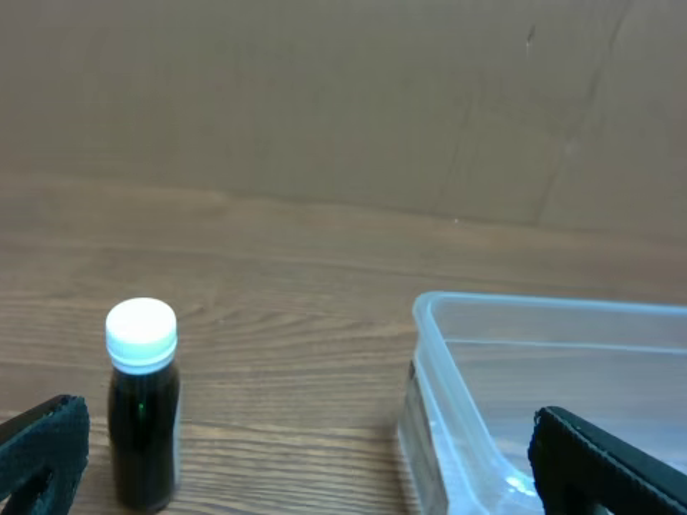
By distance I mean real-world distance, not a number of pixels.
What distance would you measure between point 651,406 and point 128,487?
0.38m

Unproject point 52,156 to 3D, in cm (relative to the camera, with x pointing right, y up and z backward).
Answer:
(-35.4, 12.3, -53.8)

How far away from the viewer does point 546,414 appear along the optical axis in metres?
0.10

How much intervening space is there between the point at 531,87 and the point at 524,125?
4.4 centimetres

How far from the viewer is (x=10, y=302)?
1.139ft

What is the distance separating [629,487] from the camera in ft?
0.23

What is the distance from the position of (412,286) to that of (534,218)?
0.28 metres

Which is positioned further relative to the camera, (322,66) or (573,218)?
(573,218)

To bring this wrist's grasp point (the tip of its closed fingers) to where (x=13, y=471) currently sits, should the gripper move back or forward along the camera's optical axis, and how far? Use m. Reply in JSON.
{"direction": "back", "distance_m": 0.026}

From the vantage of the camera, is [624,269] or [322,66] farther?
[624,269]

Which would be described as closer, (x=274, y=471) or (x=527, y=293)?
(x=274, y=471)

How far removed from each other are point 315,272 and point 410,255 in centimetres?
12.4

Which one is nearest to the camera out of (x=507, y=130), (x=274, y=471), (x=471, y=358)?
(x=274, y=471)

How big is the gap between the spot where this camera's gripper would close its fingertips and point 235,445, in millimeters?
209

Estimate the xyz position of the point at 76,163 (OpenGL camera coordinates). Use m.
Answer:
(-0.328, 0.115, -0.546)

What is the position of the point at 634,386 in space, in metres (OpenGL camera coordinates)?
(0.214, -0.096, -0.356)

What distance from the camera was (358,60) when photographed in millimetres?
529

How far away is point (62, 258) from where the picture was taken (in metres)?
0.41

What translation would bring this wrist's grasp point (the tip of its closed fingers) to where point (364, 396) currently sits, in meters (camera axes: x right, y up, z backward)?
(0.022, -0.066, -0.239)

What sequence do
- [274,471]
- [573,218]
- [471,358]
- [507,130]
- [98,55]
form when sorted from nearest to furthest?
1. [274,471]
2. [471,358]
3. [98,55]
4. [507,130]
5. [573,218]

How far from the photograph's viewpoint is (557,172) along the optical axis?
2.074 ft

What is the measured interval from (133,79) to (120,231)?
17.8 cm

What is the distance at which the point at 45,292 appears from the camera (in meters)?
0.36

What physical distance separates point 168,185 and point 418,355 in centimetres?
43.8

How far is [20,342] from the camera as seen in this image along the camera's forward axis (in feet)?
1.03

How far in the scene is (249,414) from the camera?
30.1cm

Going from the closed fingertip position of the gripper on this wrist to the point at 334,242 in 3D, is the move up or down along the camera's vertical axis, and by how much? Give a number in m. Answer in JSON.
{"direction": "up", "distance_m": 0.051}
